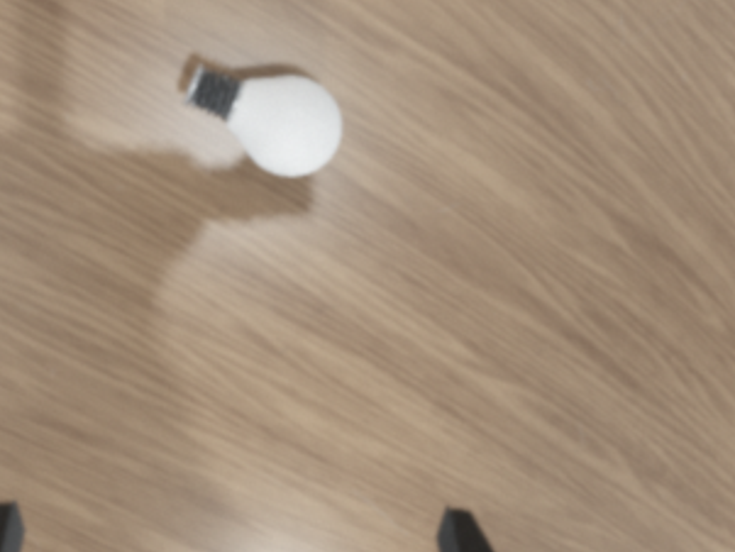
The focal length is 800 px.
**How far is the point at 62,10 from me, looking through this camera? Use inches.**
10.5

**How far off is the point at 726,416 from whoever took this picture? Use inches.**
15.7

**I want to know how far the point at 433,157 is from the camera. Use inches.**
12.5

**Camera distance of the bulb near 272,118? Use inches.**
10.5

**The point at 557,345 farther than the point at 74,162 by? Use inches.**
2.9

**Less than 19in between the lens and the point at 150,519? (Y/N)**
Y

**what's the real distance the point at 62,10 to the bulb near 272,118
Use inches.**
3.5

**Tell me the distance from the camera to the point at 716,311. Use inches.**
14.8

